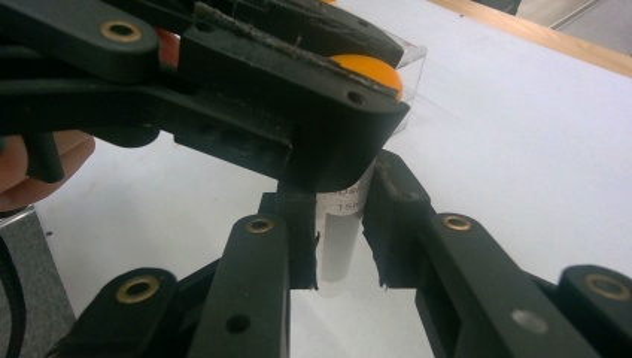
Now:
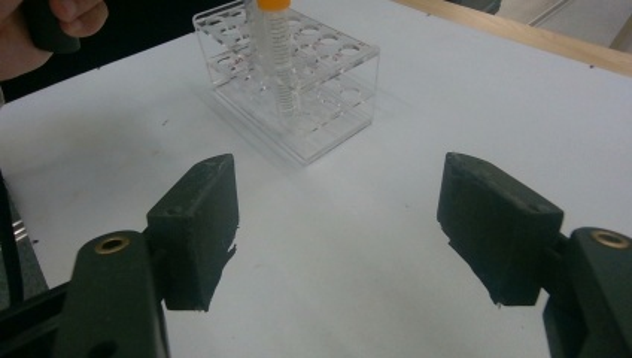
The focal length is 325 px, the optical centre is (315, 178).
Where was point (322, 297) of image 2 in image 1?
[357, 315]
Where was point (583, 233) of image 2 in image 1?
on the gripper
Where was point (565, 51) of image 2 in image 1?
[604, 63]
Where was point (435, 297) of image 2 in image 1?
hidden
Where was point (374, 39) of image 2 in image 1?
[406, 38]
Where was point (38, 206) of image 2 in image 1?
[50, 195]
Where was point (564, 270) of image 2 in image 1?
on the gripper
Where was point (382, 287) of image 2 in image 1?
hidden
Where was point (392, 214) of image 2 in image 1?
hidden
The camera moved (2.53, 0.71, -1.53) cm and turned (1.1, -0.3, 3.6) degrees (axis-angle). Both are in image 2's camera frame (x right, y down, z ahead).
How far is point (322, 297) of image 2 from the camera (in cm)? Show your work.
Same point in image 1: (357, 315)
Lens distortion: small
Without the rotation = (357, 315) rotated by (-1.1, 0.3, -3.6) degrees = (368, 320)
Parallax in x = 368 - 322 = 46 px
Pixels from centre = 368 - 315 = 53 px
Depth = (focal length * move right - pixels from centre * move ahead) / parallax = (325 * 2.53 - 53 * (-1.53)) / 46 = (822.25 - (-81.09)) / 46 = 903.34 / 46 = 19.6 cm
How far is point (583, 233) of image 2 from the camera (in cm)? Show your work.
Same point in image 1: it moves with the camera, so can't triangulate
Depth by eye ~ 6.7 cm
